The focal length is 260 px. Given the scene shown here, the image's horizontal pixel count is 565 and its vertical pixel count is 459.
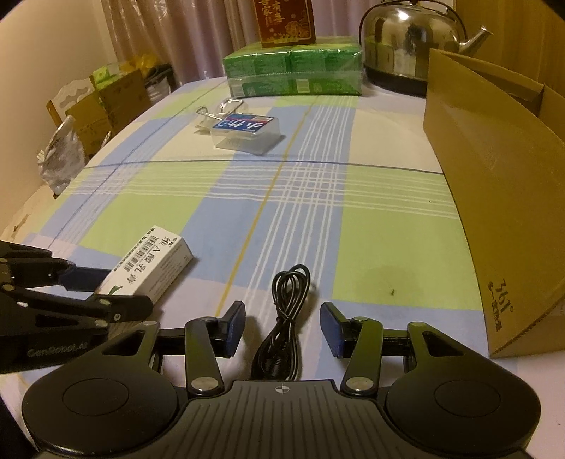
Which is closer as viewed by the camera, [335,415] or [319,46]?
[335,415]

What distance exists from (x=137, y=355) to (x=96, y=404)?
0.024m

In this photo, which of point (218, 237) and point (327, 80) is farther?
point (327, 80)

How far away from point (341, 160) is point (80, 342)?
0.291 m

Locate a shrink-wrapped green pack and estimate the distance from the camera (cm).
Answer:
(292, 71), 40.8 cm

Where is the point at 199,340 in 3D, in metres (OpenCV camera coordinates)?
(-0.027, 0.032, 0.081)

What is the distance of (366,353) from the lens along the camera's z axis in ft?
0.236

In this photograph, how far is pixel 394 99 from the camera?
0.407 m

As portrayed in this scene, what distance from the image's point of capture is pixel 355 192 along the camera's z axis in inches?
9.70

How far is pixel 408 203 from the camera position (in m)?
0.229

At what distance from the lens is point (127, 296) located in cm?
15.2

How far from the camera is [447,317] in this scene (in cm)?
15.2

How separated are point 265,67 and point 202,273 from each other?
1.336 ft

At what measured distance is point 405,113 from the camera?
0.361 metres

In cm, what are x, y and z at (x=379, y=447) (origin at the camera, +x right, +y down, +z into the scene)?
(1.9, 3.8, 3.7)

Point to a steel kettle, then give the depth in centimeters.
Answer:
(413, 39), 34.8 centimeters

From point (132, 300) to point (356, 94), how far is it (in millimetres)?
481

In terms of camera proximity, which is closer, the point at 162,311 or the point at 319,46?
the point at 162,311

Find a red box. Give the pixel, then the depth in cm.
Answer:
(284, 21), 37.2 cm

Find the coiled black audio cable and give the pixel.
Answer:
(285, 317)

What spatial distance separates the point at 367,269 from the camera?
18.9cm
